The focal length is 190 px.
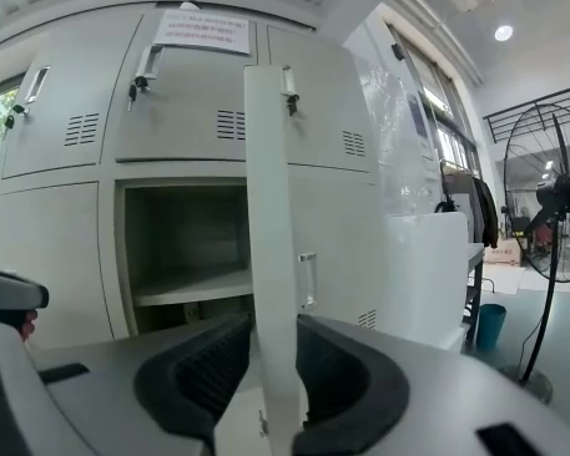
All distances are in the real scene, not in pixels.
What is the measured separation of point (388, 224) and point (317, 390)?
1.552 ft

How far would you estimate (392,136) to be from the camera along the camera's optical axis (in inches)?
25.11

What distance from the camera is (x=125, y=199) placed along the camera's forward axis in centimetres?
26.4

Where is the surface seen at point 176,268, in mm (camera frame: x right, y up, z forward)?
(-367, -139, 576)

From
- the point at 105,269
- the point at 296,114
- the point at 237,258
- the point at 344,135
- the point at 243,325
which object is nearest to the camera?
the point at 243,325

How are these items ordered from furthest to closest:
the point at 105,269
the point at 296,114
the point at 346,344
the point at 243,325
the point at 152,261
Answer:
the point at 152,261 > the point at 296,114 > the point at 105,269 > the point at 243,325 > the point at 346,344

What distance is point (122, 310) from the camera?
0.234 m

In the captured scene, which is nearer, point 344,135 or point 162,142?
point 162,142

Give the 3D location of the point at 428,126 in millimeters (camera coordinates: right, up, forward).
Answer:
(1450, 1013, 1505)

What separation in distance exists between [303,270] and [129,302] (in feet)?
1.042

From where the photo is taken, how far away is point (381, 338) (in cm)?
7.3

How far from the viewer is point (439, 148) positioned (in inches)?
80.68

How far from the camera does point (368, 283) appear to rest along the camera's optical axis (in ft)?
1.395

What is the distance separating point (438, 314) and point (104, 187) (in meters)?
0.952

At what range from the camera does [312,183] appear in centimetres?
37.4

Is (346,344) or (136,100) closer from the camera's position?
(346,344)

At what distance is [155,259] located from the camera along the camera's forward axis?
22.02 inches

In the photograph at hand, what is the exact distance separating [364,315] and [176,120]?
1.883ft

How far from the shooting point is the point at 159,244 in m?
0.588

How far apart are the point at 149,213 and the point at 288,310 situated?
1.843 ft

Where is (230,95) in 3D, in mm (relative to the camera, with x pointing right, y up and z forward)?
(-105, 259, 313)

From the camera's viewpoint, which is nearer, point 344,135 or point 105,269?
point 105,269

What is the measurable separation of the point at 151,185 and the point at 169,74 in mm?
222
